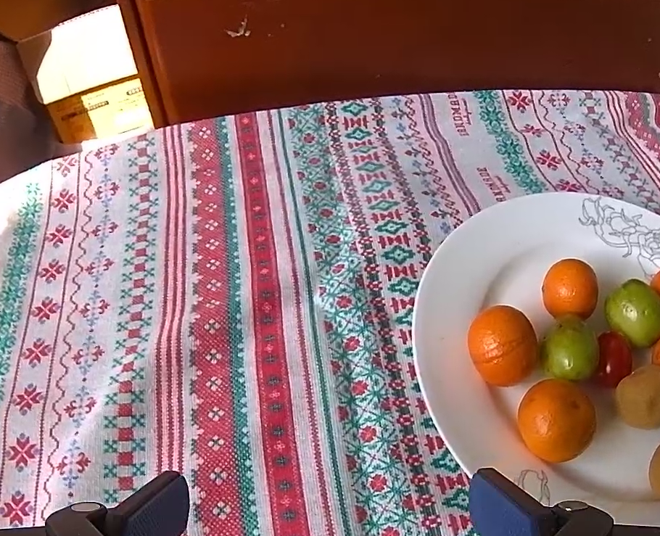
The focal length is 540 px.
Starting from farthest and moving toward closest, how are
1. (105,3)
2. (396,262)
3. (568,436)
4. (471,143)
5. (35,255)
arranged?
(105,3) → (471,143) → (35,255) → (396,262) → (568,436)

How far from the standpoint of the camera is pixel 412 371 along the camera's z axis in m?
0.238

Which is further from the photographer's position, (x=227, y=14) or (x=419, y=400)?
(x=227, y=14)

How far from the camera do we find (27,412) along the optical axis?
228 mm

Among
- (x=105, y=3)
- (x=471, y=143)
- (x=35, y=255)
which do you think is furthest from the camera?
(x=105, y=3)

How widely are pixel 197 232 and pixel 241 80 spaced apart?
12.0 centimetres

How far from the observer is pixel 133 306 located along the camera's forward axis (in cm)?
27.1

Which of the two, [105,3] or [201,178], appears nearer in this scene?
[201,178]

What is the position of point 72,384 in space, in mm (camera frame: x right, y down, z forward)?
(-127, 54, 240)

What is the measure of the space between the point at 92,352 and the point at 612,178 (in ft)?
1.085

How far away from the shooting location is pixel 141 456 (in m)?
0.216

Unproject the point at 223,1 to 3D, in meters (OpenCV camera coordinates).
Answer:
(-0.066, -0.170, 0.308)

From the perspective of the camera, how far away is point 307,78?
0.357 metres

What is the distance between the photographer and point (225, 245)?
0.294 m

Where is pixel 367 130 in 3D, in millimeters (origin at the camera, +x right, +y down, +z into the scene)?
(24, -90, 348)

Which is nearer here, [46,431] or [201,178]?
[46,431]

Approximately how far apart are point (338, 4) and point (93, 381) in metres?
0.263

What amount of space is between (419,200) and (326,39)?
130 millimetres

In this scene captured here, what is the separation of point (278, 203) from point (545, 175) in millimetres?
167

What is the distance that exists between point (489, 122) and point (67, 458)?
32.5cm

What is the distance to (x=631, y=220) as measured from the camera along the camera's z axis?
27.9 cm

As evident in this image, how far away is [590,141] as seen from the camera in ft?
1.117

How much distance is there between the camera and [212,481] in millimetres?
207
